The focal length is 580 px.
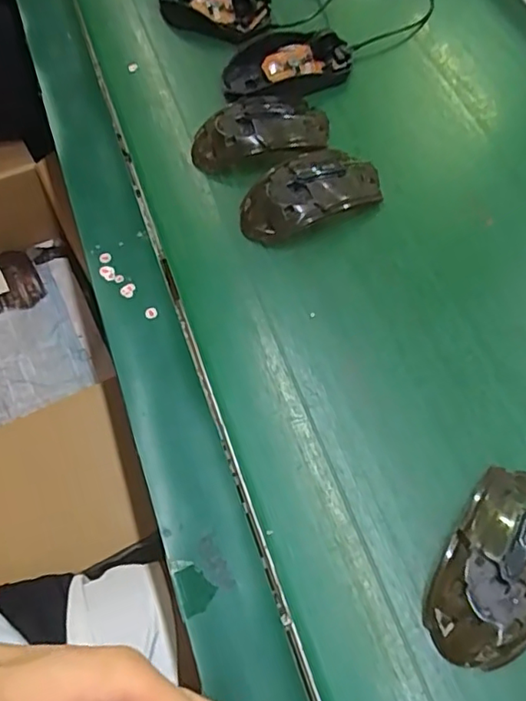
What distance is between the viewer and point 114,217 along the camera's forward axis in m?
0.438

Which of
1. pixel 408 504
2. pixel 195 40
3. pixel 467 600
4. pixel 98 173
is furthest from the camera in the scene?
pixel 195 40

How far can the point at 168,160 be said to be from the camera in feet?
1.532

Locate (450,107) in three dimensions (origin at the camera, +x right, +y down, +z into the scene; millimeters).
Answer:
(156, -202, 483)

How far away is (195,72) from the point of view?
529 millimetres

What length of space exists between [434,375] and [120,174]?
0.288 metres

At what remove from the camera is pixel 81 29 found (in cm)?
54.4

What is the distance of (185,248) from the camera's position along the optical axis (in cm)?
43.5

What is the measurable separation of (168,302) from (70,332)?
48.6cm

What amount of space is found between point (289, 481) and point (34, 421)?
0.422 metres

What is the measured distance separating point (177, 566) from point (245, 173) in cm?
29.4

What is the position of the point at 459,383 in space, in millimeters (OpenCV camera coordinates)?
(127, 21, 373)

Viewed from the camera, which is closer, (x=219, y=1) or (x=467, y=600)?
(x=467, y=600)

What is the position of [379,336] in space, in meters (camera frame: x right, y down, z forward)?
(0.078, -0.009, 0.385)

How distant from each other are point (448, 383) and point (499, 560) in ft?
0.383

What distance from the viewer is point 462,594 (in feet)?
0.960

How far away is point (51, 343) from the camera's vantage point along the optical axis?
2.736ft

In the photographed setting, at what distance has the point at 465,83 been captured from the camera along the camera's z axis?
1.628ft

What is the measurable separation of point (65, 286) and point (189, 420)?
594 mm

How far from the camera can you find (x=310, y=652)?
0.306m

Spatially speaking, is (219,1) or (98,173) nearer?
(98,173)

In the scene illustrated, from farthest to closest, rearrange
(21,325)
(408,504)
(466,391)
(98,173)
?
1. (21,325)
2. (98,173)
3. (466,391)
4. (408,504)

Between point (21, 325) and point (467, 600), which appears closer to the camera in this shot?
point (467, 600)
